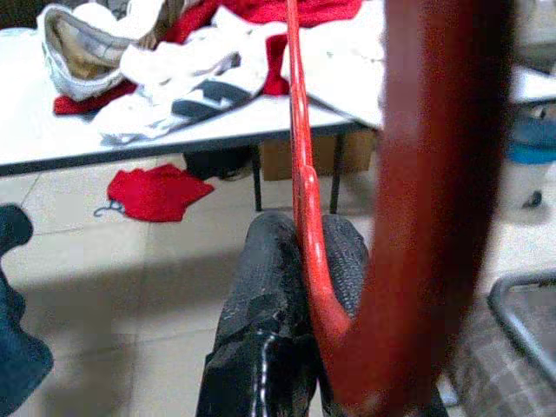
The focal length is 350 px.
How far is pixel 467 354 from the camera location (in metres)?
0.52

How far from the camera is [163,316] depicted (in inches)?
39.15

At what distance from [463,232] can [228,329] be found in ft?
0.14

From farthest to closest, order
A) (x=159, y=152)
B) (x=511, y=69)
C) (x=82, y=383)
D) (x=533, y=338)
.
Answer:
(x=82, y=383), (x=533, y=338), (x=159, y=152), (x=511, y=69)

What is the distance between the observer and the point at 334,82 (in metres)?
0.41

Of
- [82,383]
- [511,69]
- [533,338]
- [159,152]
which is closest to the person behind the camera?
[511,69]

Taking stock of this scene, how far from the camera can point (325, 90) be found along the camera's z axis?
41.6cm

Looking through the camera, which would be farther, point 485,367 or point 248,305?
point 485,367

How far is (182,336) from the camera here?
0.95 meters

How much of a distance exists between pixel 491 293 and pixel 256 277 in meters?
0.62

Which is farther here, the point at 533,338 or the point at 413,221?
the point at 533,338

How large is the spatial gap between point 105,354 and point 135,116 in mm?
788

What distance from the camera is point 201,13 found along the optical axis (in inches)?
18.84

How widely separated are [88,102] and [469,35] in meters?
0.48

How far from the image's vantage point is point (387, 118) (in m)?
0.06

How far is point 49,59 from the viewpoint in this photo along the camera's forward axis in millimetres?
380

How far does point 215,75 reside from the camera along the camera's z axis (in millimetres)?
414

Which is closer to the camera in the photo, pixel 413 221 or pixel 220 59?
pixel 413 221

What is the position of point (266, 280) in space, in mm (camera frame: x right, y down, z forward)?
(-2, 14, 64)

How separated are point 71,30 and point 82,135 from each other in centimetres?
10.9

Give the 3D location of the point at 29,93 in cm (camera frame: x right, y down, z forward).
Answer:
(-35.6, -15.9, 50.2)

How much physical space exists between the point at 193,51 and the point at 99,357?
2.771ft

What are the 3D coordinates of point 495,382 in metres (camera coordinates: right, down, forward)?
(0.289, 0.238, 0.472)
